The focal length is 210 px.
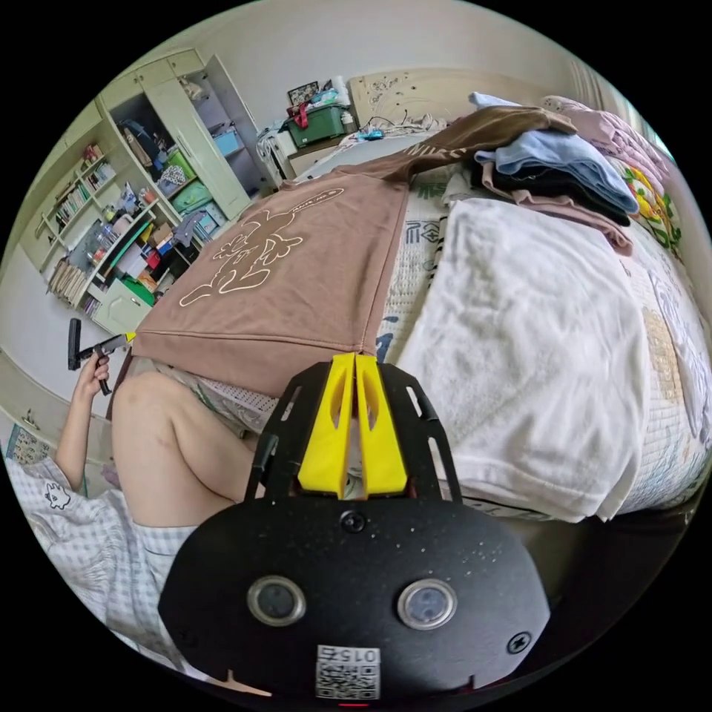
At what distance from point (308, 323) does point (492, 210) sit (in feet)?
1.053

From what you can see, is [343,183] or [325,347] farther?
[343,183]

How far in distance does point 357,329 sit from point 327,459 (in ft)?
0.602

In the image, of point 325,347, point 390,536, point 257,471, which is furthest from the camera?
point 325,347

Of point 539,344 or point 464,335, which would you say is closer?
point 539,344

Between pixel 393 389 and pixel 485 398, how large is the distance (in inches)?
4.34

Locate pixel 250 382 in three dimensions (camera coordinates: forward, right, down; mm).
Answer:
(255, -139, 29)

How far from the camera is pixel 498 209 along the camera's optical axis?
220 mm

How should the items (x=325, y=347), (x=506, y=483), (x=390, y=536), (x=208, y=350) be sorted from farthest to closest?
1. (x=208, y=350)
2. (x=325, y=347)
3. (x=506, y=483)
4. (x=390, y=536)

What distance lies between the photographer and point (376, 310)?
242 millimetres

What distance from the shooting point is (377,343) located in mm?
232

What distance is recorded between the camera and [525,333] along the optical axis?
0.149 metres

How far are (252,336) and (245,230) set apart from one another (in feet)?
1.605

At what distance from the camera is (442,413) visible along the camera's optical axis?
0.544ft

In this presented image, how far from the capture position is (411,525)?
1.66 inches

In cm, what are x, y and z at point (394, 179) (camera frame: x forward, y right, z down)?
(39.3, 9.7, -44.5)

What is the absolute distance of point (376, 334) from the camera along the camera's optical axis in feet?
0.749

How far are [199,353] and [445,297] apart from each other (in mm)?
386

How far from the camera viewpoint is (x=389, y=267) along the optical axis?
27.2 cm

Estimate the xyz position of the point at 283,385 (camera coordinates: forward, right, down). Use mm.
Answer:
(234, -84, 29)

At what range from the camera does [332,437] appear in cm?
7.3

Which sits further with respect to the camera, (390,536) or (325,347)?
(325,347)

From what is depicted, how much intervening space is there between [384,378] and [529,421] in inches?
5.17
